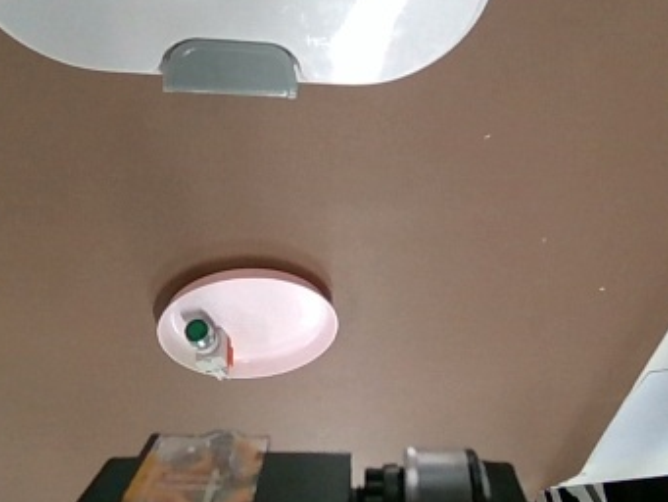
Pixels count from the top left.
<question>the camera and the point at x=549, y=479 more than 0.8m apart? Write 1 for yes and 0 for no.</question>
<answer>1</answer>
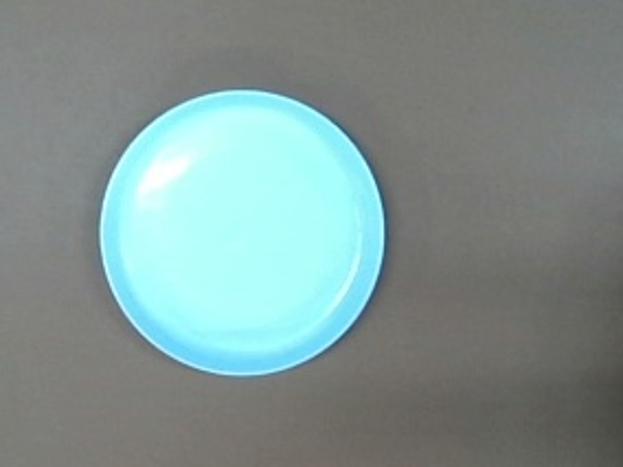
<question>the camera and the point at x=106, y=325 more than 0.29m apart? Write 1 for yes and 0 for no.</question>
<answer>1</answer>
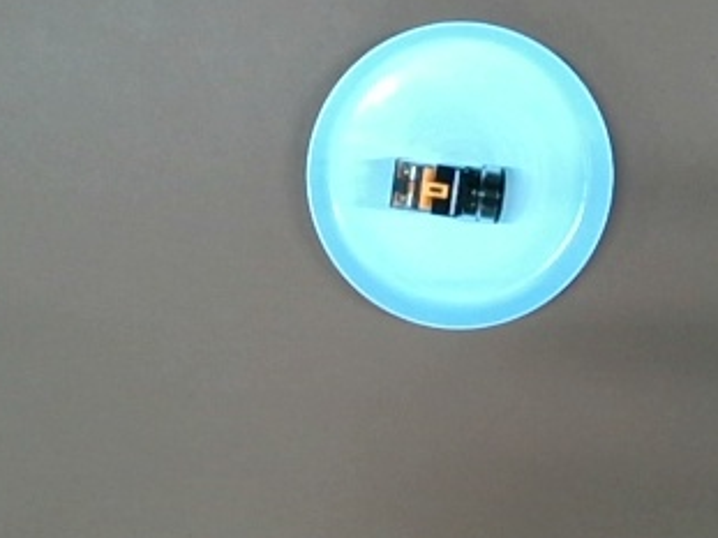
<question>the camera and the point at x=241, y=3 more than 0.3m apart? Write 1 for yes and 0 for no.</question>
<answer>1</answer>
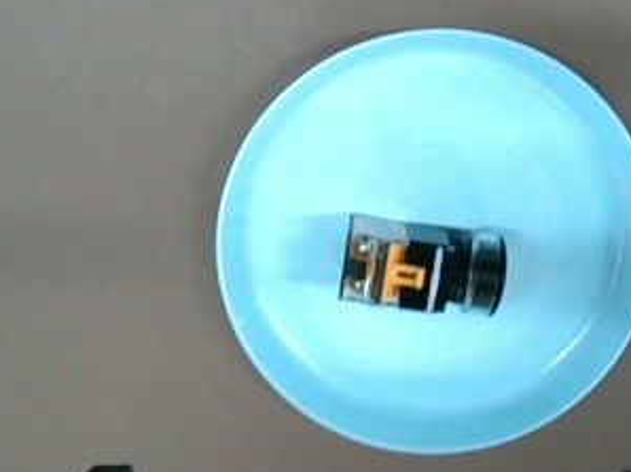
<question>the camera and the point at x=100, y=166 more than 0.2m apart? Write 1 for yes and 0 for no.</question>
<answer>1</answer>
